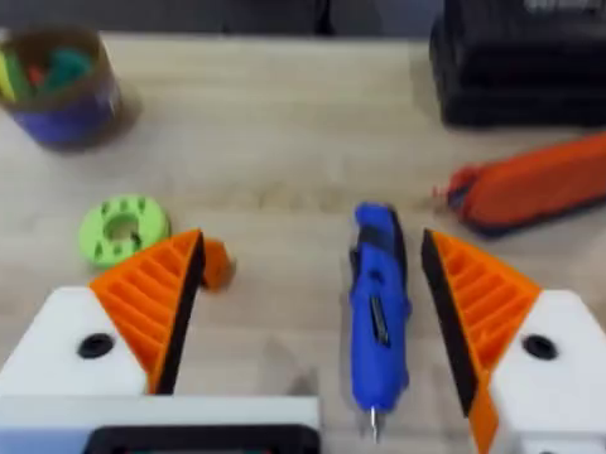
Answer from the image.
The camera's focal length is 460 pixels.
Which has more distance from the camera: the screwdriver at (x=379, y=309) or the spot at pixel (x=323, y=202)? The spot at pixel (x=323, y=202)
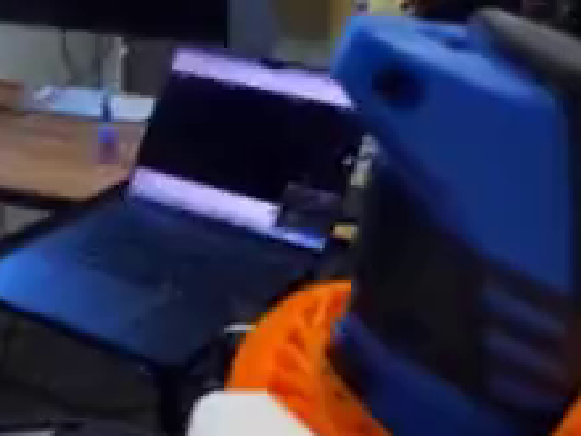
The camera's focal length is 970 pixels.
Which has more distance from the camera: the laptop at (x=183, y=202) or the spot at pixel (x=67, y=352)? The spot at pixel (x=67, y=352)
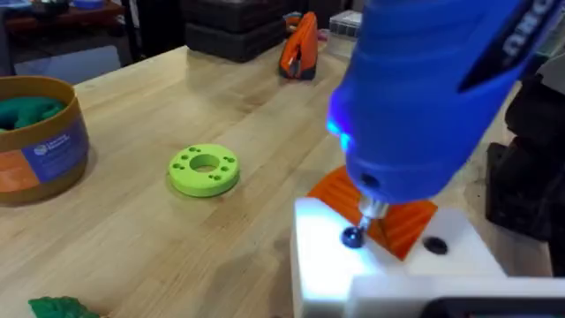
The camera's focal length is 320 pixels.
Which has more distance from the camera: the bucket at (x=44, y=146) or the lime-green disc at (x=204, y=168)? The lime-green disc
